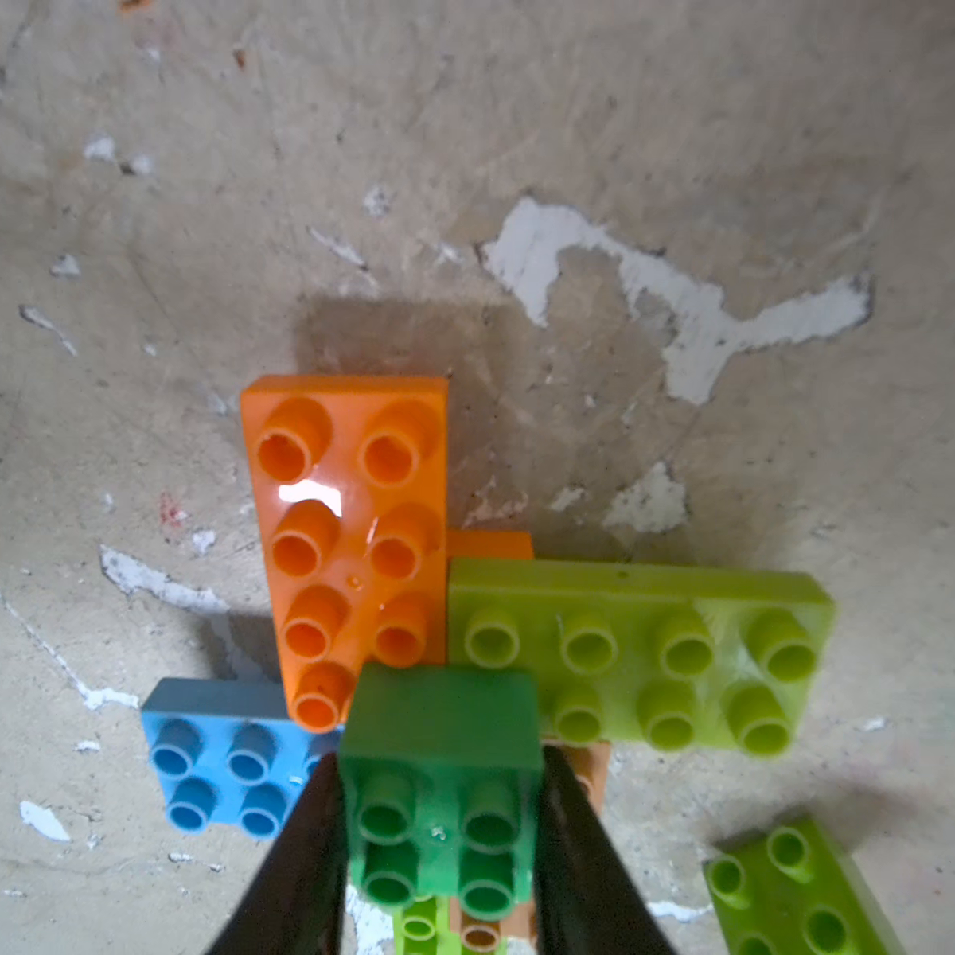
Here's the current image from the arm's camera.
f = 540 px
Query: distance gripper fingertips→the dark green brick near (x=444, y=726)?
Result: Estimated at 15mm.
